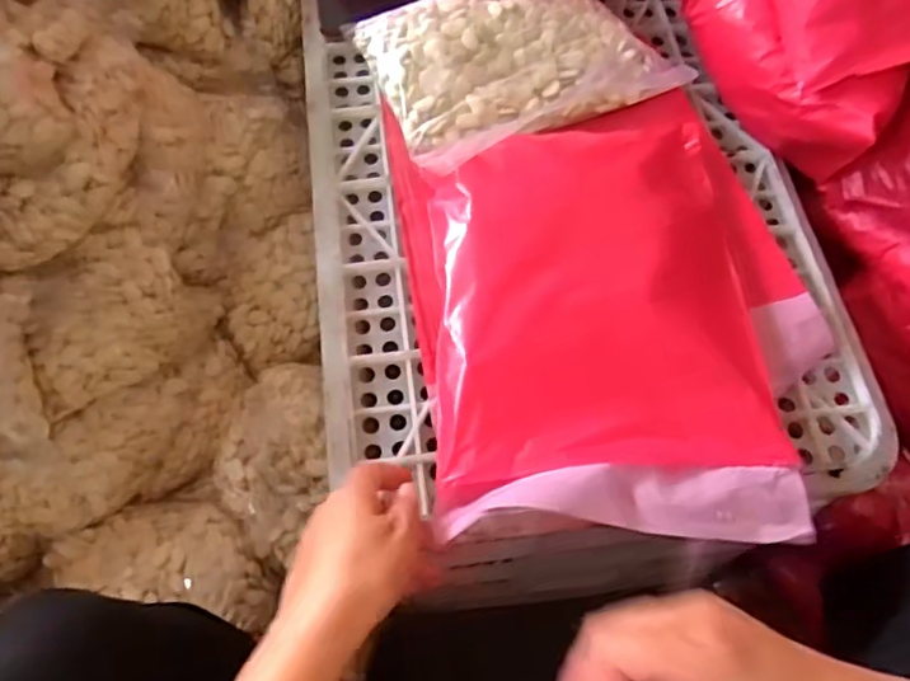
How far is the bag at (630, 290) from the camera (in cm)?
52.4
